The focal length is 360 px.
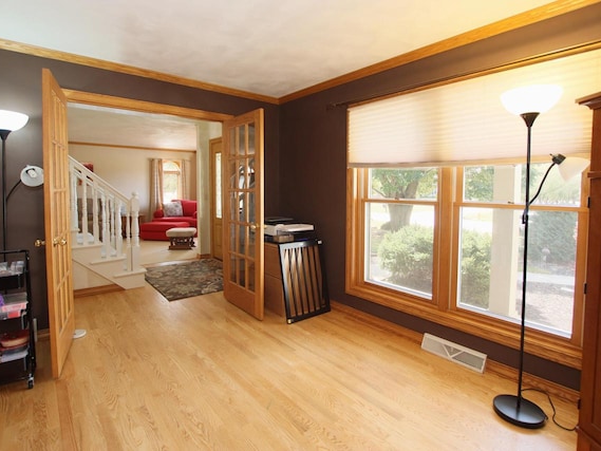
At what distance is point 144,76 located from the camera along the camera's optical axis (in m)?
3.37

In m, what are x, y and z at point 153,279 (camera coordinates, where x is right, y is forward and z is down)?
(-2.06, 5.08, 0.75)

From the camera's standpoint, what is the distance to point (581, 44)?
81.5 inches

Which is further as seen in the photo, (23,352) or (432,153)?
(432,153)

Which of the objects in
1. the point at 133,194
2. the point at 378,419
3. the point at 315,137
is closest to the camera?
the point at 378,419

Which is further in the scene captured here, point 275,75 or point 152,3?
point 275,75

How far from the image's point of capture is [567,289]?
2.33 m

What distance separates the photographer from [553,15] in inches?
86.4

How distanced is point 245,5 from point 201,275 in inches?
153

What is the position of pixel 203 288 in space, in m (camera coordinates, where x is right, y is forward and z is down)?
(-1.23, 4.60, 0.80)

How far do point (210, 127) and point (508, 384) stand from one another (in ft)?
18.5

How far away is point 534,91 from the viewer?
6.20 feet

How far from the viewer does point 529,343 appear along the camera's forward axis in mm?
2393

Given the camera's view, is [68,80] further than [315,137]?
No

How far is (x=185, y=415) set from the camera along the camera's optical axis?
2.09 metres

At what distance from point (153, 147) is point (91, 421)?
8733 mm

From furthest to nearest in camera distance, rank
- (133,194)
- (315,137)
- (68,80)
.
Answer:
(133,194) → (315,137) → (68,80)

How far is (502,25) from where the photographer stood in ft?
7.84

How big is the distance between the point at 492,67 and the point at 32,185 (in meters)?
3.53

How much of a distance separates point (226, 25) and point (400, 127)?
1559 mm

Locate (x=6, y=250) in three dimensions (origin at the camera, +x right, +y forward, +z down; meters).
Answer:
(-2.16, 2.65, 0.19)

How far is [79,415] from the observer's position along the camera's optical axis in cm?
206

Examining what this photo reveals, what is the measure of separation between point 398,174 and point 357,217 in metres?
0.59
